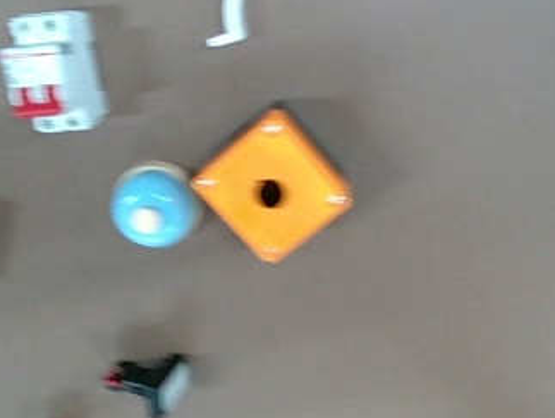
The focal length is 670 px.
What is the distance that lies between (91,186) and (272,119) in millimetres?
171

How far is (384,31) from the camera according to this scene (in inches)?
18.24

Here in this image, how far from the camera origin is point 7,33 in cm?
48.8

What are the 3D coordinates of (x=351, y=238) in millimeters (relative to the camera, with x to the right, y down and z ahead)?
(59, 23, 524)

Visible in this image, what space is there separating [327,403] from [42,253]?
27.2cm

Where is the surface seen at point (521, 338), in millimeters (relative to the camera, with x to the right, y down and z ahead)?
(204, 108, 541)

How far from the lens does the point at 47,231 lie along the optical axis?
0.543m

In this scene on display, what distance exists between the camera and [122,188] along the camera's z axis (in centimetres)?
48.6

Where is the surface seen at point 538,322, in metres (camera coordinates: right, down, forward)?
(0.216, 0.094, 0.534)

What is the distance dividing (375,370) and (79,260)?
0.263 metres

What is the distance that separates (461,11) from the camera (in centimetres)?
45.3

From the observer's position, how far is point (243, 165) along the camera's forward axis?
441 millimetres

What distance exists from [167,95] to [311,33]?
0.376ft

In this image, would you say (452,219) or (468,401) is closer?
(452,219)

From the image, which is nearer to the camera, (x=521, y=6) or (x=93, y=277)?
(x=521, y=6)

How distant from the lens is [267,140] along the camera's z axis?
43.5 cm

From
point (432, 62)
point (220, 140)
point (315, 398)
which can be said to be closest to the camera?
point (432, 62)

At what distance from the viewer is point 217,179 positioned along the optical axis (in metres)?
0.446

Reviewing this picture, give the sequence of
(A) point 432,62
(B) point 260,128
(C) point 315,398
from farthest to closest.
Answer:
(C) point 315,398 → (A) point 432,62 → (B) point 260,128

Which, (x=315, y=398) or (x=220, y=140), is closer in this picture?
(x=220, y=140)

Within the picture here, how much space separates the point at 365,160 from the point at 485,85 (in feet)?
0.337

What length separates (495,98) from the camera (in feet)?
1.549

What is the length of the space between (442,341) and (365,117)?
0.202m
